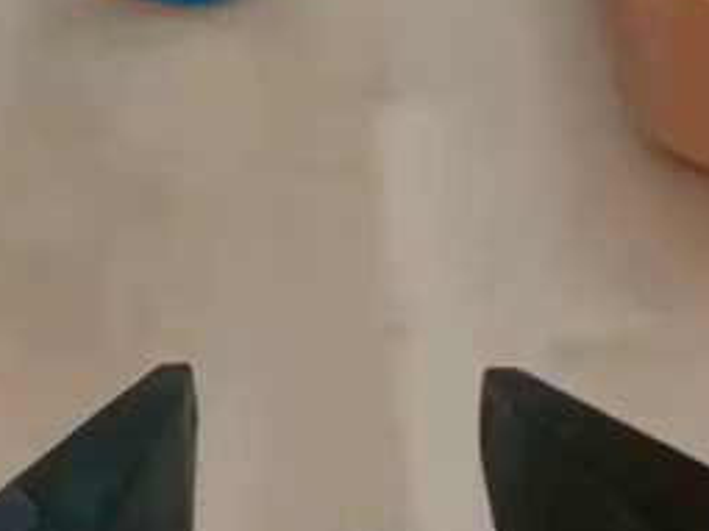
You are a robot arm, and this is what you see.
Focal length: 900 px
the surface at (x=134, y=43) depth value: 35.2 cm
the surface at (x=40, y=318) depth estimate: 28.4 cm
greater camera distance (the surface at (x=212, y=95), the surface at (x=504, y=332)): The surface at (x=212, y=95)
3D distance between the surface at (x=40, y=318) and the surface at (x=435, y=251): 13.1 cm
the surface at (x=145, y=221) camera range: 30.5 cm
